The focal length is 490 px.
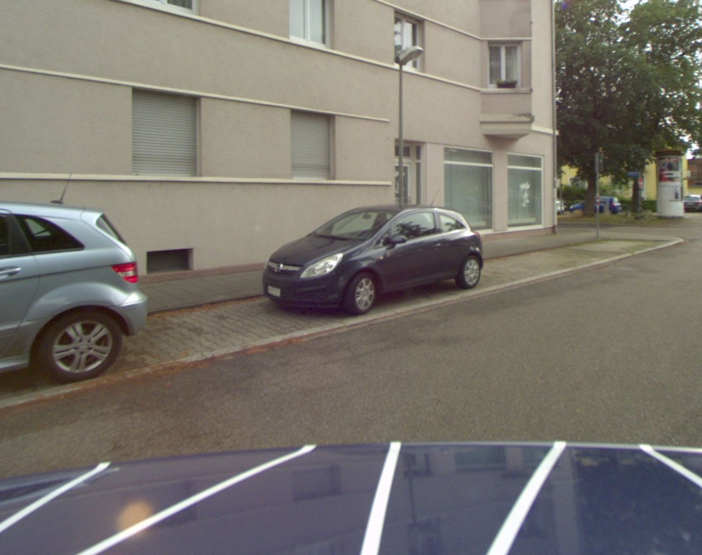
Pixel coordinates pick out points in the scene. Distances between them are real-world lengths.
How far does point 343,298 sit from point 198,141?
4665 mm

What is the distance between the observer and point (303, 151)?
34.8 feet

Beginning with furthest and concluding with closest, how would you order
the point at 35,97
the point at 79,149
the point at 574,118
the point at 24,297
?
1. the point at 574,118
2. the point at 79,149
3. the point at 35,97
4. the point at 24,297

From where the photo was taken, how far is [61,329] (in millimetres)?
4456

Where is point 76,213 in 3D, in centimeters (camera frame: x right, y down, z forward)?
(-424, -105, 802)

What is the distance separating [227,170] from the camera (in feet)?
30.9

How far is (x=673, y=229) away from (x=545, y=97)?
994 centimetres

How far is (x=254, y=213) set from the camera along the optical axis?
989 centimetres

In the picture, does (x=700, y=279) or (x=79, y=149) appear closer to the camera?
(x=79, y=149)

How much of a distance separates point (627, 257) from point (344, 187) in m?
7.82

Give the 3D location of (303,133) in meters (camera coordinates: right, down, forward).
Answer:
(-1.01, -3.17, 10.53)

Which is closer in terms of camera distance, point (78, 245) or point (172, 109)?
point (78, 245)

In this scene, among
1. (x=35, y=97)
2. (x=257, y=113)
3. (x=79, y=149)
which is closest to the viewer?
(x=35, y=97)

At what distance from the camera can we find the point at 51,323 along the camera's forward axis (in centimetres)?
441

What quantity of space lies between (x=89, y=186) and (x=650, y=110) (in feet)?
95.9

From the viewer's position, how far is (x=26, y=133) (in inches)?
293

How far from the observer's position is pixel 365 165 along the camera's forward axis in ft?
37.8

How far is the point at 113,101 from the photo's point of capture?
26.3ft

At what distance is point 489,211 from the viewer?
15.7m

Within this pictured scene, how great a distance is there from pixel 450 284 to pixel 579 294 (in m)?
2.31

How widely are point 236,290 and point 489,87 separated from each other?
406 inches

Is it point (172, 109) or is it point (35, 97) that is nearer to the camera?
point (35, 97)

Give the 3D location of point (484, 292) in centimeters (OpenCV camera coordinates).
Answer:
(240, 26, 856)
